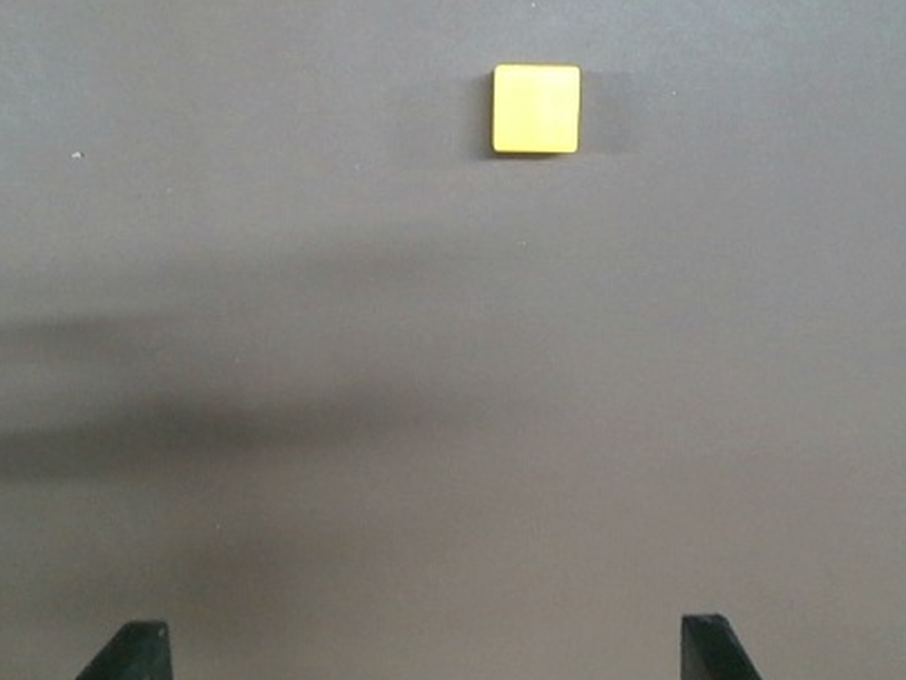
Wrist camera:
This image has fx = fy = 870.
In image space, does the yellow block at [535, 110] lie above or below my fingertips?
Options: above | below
above
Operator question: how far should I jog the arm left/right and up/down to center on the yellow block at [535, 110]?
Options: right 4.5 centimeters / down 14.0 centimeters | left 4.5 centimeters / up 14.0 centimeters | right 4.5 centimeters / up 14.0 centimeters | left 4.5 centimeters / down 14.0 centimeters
right 4.5 centimeters / up 14.0 centimeters
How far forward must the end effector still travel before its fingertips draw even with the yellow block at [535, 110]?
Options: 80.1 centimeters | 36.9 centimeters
36.9 centimeters
